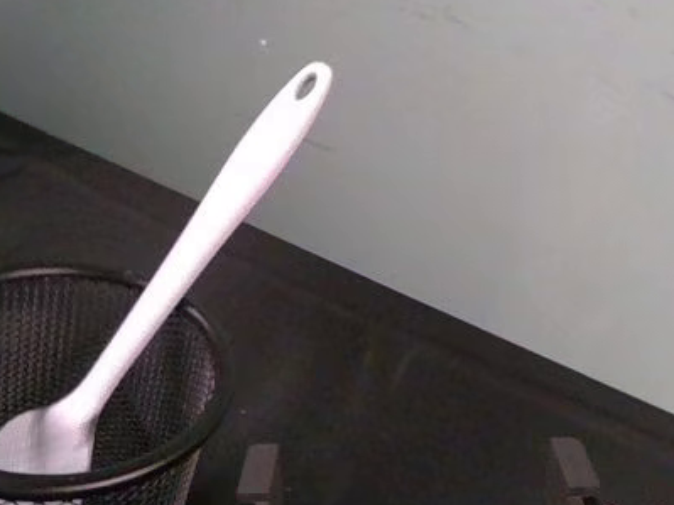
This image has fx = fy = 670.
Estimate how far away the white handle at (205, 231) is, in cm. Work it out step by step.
Actual size ≈ 13.6 cm
Edge pixels: (74, 416), (325, 65)
Size in the image = √((325 − 74)² + (416 − 65)²) = 432 px
Depth = focal length × actual size ÷ size in the image = 670 × 13.6 ÷ 432 = 21.1 cm
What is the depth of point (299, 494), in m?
0.298
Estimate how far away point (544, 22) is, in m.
0.652
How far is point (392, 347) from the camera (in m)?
0.394
